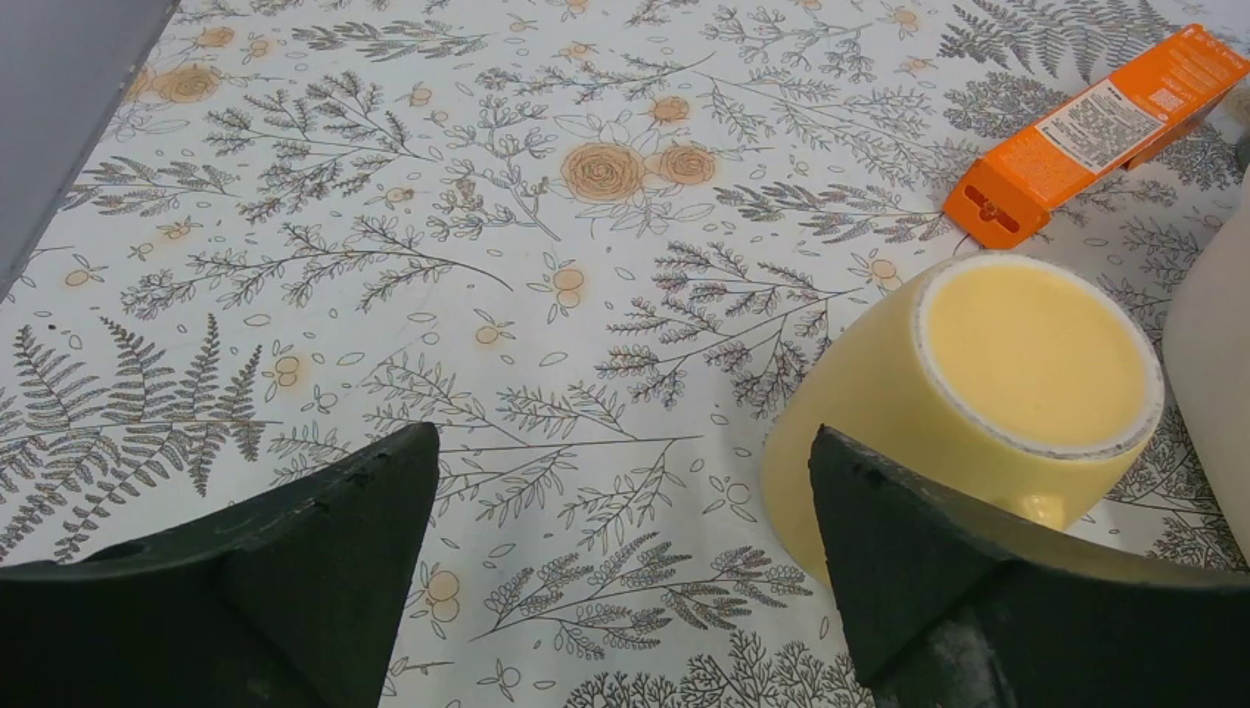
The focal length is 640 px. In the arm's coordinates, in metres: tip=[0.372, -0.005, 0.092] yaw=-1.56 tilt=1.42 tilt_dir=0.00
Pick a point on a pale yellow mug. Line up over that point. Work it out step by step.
Pale yellow mug: pixel (991, 376)
Spot straight below the gripper: (614, 537)
Offset right in the picture ≈ 0.080 m
Offset up in the picture ≈ 0.006 m
Picture right, in the arm's axes = (cos(yaw), sin(yaw)) = (cos(-1.56), sin(-1.56)) = (0.011, -1.000)
Picture up, in the arm's axes = (-sin(yaw), cos(yaw)) = (1.000, 0.011)
Move = offset right * picture right + offset up * picture up = 0.080 * (0.011, -1.000) + 0.006 * (1.000, 0.011) = (0.007, -0.080) m
Target = tip + move = (0.372, -0.005) + (0.007, -0.080) = (0.379, -0.085) m
Length of the move = sqrt(0.007^2 + (-0.080)^2) = 0.080 m
Lined up before the move (within 0.02 m)? 0.080 >= 0.02, so no
